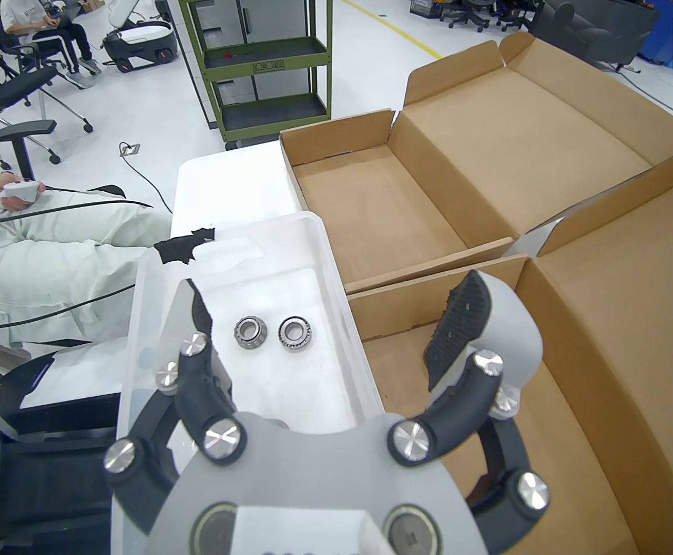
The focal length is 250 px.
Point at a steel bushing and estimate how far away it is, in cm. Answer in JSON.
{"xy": [251, 328], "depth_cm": 30.5}
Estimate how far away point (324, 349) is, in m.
0.290
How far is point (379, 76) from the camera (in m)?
1.927
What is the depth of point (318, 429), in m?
0.247
